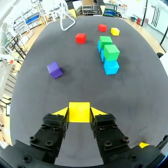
i need the depth for pixel (x=37, y=83)
In inches, please. No need to be exact.
Answer: The depth is 8 inches.
I want to know how far pixel (x=96, y=57) is from the camera. In inches, please. No need to be exact.
Answer: I'd say 9 inches.
What's the additional depth of pixel (x=117, y=22) compared with the yellow cube at (x=80, y=111)? In inches, please. No need to be exact.
Answer: About 10 inches further away.
Say whether pixel (x=92, y=25) is located less than 5.4 inches from the camera that shot this.
Answer: Nope.
In terms of distance to the camera, which is greater: pixel (x=81, y=96) or pixel (x=77, y=109)?
Answer: Pixel (x=81, y=96).
How far does pixel (x=37, y=83) sit from pixel (x=81, y=96)? In inches, please. No need to be exact.
Answer: ~5 inches
depth of pixel (x=54, y=62)
In inches, please. No need to be exact.
Answer: 7 inches.
Measure how far pixel (x=96, y=57) and pixel (x=77, y=109) are from each other. In inches, please. No need to be exact.
Answer: About 7 inches.
